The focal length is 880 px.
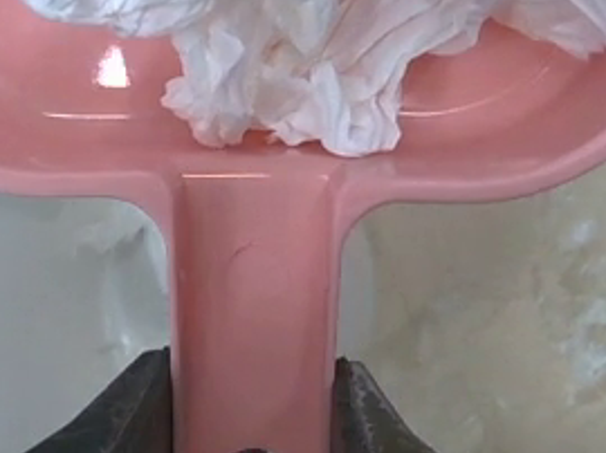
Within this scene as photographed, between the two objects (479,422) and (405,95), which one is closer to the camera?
(405,95)

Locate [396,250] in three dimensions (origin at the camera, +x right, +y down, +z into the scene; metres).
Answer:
(0.048, 0.012, 0.455)

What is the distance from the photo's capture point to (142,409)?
0.368 feet

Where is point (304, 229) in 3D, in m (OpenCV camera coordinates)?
(0.000, 0.001, 0.135)

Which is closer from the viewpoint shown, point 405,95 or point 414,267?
point 405,95

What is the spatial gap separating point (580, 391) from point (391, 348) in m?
0.095

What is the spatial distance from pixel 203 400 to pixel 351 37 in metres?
0.064

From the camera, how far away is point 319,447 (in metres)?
0.141

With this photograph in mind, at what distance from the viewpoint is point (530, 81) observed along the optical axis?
15.6cm

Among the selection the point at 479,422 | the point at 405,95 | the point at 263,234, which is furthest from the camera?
the point at 479,422

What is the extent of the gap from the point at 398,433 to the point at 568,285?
351mm

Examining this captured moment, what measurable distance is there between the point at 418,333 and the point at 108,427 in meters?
0.354

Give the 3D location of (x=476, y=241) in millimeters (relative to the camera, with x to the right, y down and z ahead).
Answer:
(88, 7, 445)

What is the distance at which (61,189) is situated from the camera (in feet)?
0.429

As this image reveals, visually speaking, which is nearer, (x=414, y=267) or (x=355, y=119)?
(x=355, y=119)

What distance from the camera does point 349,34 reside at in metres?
0.144

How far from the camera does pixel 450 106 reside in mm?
158

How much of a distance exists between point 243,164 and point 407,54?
0.035 metres

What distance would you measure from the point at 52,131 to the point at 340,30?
52 mm

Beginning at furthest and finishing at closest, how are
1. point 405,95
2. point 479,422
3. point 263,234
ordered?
point 479,422 → point 405,95 → point 263,234

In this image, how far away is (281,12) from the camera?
13.8 centimetres

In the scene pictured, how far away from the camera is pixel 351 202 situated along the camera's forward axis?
0.131 m

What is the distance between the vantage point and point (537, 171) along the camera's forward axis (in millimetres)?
132
